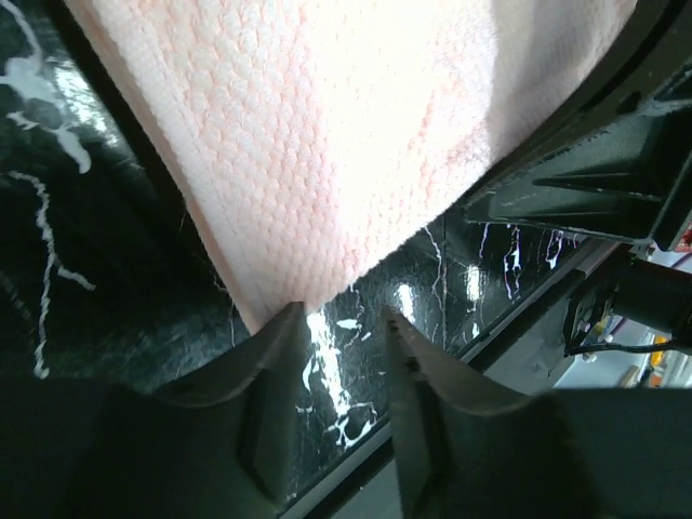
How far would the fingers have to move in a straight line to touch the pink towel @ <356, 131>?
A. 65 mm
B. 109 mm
A.

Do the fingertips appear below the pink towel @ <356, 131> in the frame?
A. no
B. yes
B.

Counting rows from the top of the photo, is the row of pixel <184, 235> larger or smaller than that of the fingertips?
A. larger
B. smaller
B.

